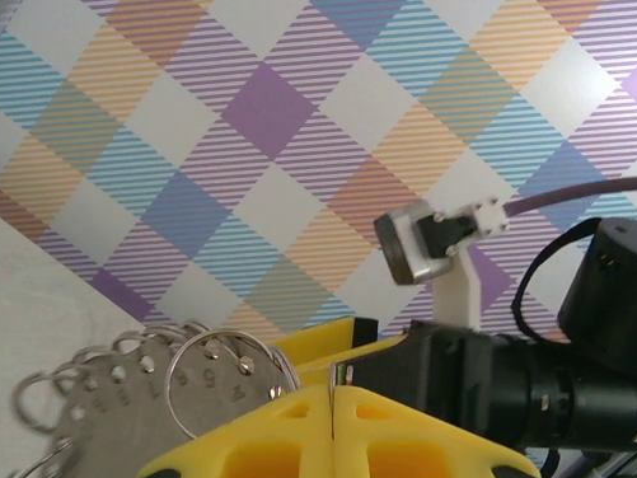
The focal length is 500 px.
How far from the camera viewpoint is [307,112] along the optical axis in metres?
0.620

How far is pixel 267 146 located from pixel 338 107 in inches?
4.04

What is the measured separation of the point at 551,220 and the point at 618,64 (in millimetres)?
206

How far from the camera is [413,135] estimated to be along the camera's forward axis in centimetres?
62.3

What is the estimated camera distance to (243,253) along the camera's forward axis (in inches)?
26.51

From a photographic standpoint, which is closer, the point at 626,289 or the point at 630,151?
the point at 626,289

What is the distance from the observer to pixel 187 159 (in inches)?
25.27

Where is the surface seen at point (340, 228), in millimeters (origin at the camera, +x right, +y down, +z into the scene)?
(29, -15, 660)

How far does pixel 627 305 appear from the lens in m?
0.223

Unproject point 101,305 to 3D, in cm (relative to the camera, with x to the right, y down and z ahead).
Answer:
(-25.7, 7.9, 59.6)

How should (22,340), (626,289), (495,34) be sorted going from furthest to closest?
(495,34) > (22,340) > (626,289)

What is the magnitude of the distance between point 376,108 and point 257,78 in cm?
15.2

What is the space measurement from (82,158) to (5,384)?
0.317m

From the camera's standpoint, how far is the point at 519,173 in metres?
0.631

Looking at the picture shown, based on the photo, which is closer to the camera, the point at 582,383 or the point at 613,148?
the point at 582,383

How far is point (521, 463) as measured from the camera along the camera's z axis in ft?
0.212

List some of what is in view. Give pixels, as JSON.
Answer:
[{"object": "keyring", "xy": [19, 390]}]

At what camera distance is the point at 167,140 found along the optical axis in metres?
0.636
